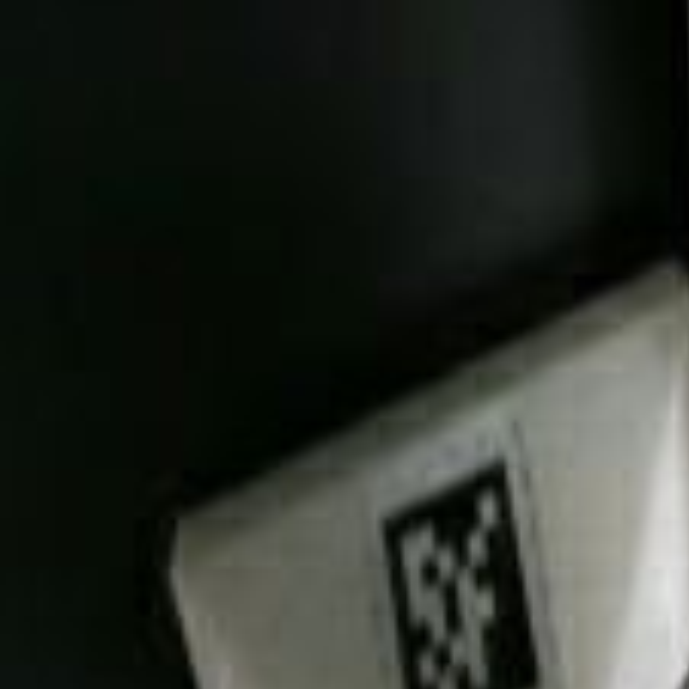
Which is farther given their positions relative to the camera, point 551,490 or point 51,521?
point 51,521

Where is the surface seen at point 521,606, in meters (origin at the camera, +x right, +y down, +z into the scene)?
(0.026, 0.022, 0.142)

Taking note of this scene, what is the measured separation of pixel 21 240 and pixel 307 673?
0.056m

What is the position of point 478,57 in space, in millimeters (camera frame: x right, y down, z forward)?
(20, -25, 147)

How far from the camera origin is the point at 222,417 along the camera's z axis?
0.160 m

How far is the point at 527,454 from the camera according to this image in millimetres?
140

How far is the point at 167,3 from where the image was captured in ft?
0.476

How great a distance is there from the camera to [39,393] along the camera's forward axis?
159 mm

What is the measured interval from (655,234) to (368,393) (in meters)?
0.049

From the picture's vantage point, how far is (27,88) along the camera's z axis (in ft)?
0.486

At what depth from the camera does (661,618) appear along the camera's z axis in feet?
0.471

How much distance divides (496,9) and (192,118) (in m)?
0.047

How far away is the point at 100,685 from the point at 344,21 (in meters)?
0.076

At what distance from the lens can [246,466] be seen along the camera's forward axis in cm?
16.1

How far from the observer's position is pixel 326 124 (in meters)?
0.149

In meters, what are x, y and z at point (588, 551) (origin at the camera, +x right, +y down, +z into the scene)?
(0.036, 0.018, 0.141)

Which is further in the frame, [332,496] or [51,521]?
[51,521]

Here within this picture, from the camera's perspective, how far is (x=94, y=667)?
0.170m

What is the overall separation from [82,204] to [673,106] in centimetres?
9.2
